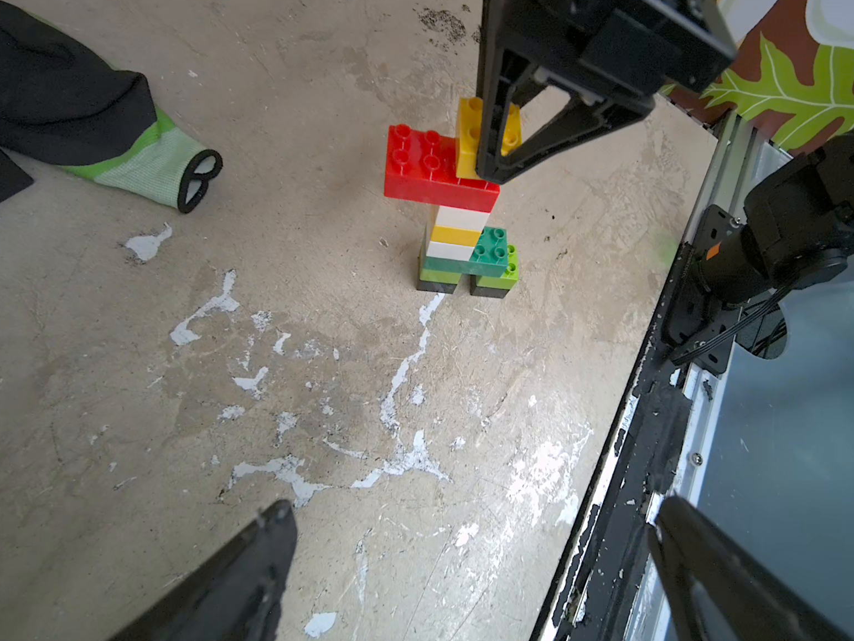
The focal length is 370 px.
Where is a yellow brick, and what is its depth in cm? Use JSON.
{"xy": [456, 236], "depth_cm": 24.6}
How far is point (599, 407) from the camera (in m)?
0.332
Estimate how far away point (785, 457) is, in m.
0.365
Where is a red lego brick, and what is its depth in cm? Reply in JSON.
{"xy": [419, 169], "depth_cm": 19.8}
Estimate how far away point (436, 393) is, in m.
0.296
